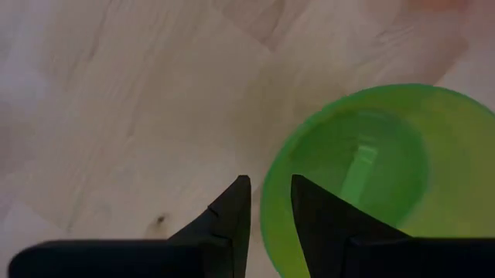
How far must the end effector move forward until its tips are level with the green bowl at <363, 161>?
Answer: About 4.2 cm.
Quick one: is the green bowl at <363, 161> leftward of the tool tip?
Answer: No.
